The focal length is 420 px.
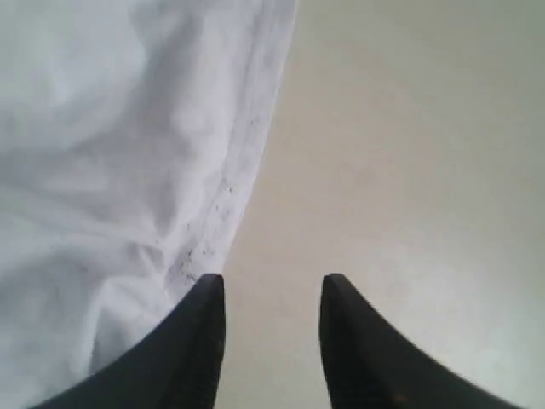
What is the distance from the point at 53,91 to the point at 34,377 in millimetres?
138

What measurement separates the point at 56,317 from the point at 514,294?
305 millimetres

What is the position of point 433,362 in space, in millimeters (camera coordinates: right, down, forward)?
(29, 31, 75)

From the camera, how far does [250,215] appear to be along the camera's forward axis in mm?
245

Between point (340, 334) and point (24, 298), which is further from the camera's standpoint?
point (24, 298)

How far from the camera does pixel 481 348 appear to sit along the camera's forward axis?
30.1cm

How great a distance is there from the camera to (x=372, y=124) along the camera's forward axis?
10.74 inches

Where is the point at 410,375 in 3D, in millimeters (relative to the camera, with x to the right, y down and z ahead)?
(23, 31, 70)

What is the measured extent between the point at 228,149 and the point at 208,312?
156mm

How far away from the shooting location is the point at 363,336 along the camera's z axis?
0.083m

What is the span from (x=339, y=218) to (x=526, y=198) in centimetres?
15.6

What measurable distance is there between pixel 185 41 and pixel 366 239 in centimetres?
16.2

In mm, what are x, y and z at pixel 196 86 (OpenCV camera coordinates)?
(-41, -55, 232)

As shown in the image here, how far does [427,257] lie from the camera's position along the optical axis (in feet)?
0.944

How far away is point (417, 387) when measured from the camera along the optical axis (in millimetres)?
66

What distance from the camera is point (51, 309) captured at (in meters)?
0.206

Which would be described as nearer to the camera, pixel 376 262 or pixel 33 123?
pixel 33 123

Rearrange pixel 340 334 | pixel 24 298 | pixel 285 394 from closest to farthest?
pixel 340 334 < pixel 24 298 < pixel 285 394

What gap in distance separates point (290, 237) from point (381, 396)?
18.9 cm

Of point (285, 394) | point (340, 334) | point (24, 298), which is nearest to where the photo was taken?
point (340, 334)

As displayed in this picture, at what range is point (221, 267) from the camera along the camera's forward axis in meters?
0.238

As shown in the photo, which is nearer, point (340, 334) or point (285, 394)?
point (340, 334)

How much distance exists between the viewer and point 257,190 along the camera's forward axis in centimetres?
24.7
